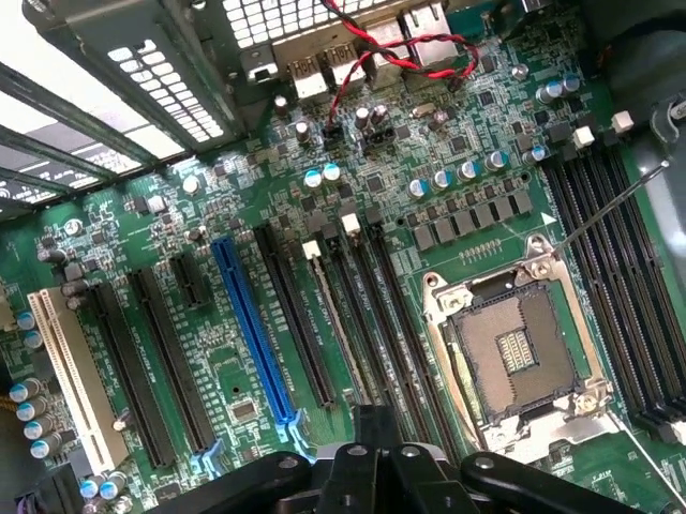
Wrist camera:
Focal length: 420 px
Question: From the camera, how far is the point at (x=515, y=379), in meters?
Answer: 0.207

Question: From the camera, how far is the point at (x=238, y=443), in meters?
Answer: 0.203

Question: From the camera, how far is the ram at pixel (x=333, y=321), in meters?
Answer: 0.203

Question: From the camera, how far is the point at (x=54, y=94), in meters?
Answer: 0.118

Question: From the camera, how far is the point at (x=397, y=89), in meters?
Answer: 0.206

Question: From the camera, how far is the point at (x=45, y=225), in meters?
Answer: 0.198

